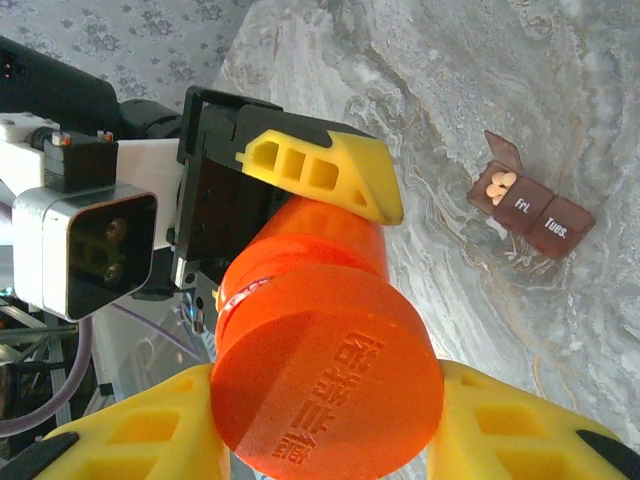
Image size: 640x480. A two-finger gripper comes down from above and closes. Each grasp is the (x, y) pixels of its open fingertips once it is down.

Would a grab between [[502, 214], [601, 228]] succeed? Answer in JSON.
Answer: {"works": false, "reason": "finger_hits_object"}

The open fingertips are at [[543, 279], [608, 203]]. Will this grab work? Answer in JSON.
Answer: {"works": false, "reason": "off_balance"}

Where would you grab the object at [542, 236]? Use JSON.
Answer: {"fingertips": [[497, 246], [564, 169]]}

